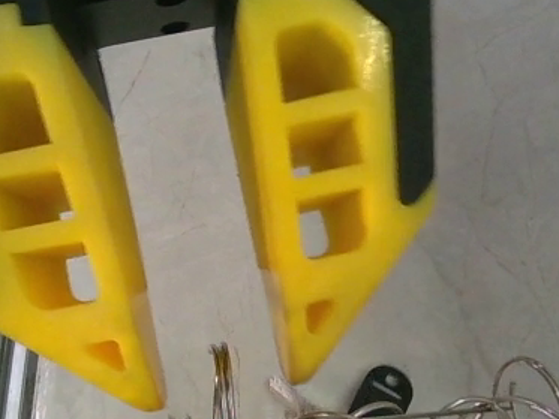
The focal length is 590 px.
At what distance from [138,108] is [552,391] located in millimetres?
247

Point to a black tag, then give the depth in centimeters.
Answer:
[381, 392], 26.6 centimeters

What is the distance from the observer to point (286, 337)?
0.309 feet

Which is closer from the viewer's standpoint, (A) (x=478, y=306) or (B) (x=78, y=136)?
(B) (x=78, y=136)

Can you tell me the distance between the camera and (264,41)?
7.9 cm

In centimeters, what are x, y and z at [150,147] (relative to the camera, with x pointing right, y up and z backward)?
(-6.8, 3.3, -30.8)

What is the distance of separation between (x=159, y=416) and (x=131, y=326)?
187 mm

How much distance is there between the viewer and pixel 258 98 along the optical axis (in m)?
0.081

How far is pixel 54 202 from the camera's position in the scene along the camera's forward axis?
0.091m

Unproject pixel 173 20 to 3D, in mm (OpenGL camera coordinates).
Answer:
(-22, 40, -124)

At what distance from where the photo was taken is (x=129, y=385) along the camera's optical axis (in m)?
0.090

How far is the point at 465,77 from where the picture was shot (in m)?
0.342

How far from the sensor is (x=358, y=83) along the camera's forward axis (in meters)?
0.085

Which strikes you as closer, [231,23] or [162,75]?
[231,23]

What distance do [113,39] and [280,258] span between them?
6.8 cm

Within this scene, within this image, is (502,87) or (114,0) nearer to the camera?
(114,0)

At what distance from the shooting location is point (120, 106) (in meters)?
0.316

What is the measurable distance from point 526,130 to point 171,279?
0.205 meters
